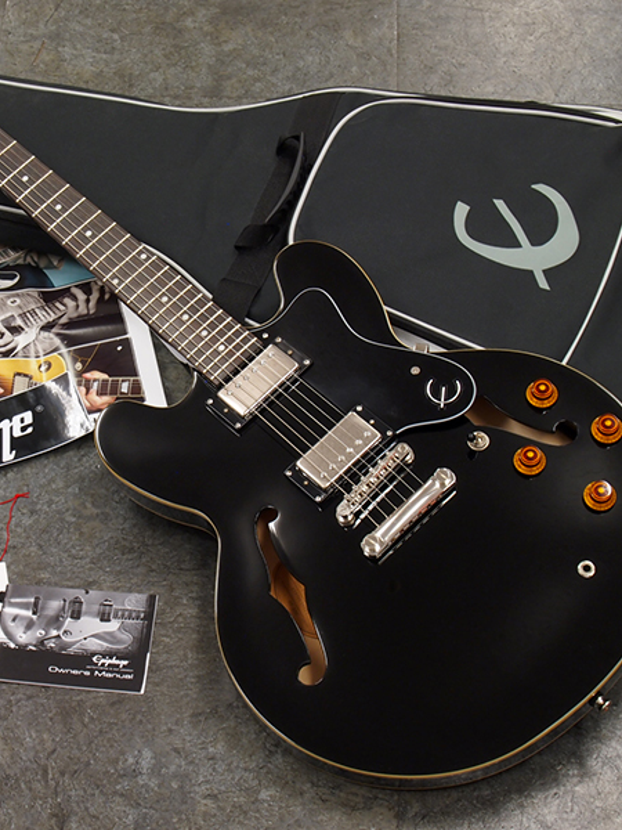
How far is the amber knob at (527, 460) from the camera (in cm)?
151.0
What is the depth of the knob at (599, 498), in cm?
148.1
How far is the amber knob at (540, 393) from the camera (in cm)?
153.7
